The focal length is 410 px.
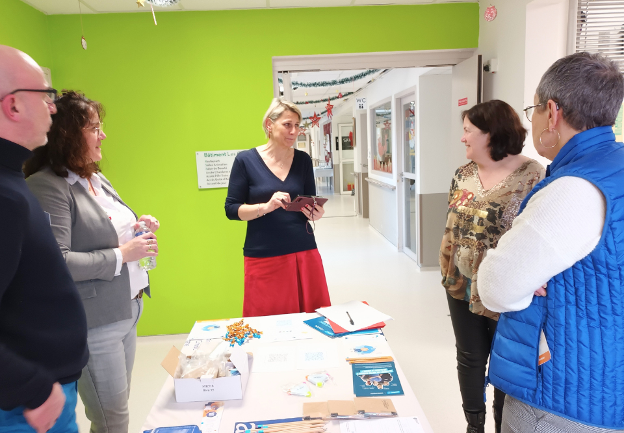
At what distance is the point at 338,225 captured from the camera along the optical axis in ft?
27.6

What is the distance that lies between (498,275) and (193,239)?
2960 millimetres

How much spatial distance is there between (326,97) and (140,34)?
6813mm

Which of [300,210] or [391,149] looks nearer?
[300,210]

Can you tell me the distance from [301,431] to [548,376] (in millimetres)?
646

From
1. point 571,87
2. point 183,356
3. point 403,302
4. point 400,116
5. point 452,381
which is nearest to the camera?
point 571,87

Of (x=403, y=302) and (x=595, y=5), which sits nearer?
(x=595, y=5)

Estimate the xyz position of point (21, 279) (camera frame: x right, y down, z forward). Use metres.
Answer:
(-0.70, 0.15, 0.99)

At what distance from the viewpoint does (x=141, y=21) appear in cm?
331

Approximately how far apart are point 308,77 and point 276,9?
3188 millimetres

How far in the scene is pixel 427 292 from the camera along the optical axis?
4391mm

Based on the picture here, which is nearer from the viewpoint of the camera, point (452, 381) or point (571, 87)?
point (571, 87)

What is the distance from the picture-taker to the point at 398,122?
6.04 meters

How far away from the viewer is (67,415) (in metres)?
1.17

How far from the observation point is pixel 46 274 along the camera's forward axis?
3.41 feet

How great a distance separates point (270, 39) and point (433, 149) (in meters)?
2.56

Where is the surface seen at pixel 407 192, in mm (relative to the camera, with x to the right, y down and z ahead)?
(1358, -348, 5863)

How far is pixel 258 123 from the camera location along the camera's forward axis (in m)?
3.52

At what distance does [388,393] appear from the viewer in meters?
1.25

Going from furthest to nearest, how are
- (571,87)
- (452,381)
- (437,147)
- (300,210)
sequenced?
(437,147) > (452,381) > (300,210) > (571,87)

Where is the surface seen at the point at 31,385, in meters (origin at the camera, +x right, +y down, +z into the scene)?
(-0.65, 0.39, 0.95)

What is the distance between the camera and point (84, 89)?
3.35 m

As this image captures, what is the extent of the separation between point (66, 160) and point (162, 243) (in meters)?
2.11
